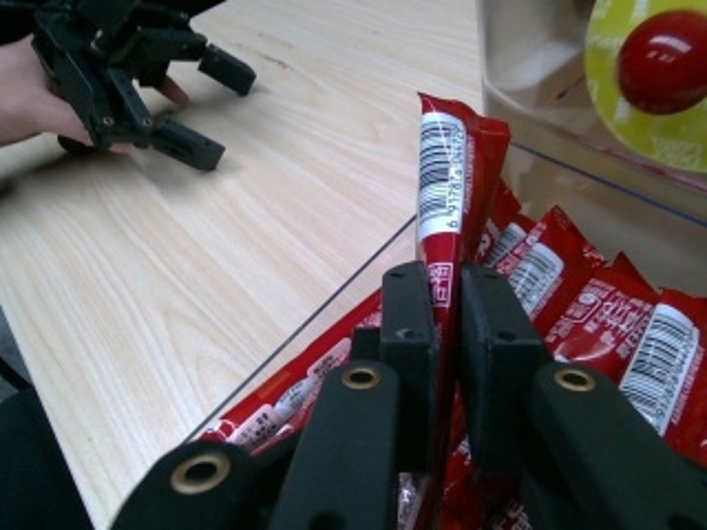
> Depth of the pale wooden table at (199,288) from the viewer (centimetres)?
26.6 centimetres.
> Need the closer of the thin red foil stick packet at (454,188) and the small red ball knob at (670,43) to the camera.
The small red ball knob.
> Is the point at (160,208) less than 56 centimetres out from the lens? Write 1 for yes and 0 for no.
1
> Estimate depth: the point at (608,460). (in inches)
2.0 inches.
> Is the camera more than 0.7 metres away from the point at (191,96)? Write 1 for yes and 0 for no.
0
